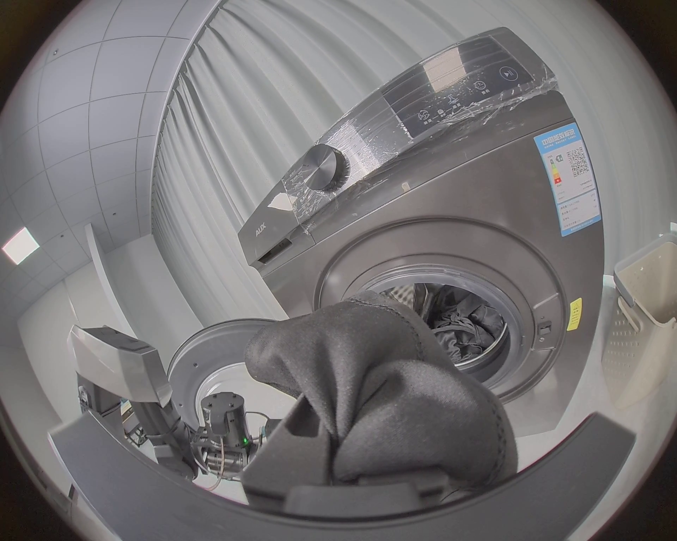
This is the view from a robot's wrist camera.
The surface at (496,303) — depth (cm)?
Close to 19.7 cm.

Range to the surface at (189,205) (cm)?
Looks like 144.9 cm.

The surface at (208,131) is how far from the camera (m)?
Depth: 0.936 m.

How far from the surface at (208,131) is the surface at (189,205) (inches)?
I'd say 32.7 in.

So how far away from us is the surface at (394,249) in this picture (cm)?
Maybe 24.4 cm.

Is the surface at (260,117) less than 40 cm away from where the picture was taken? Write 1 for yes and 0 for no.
0

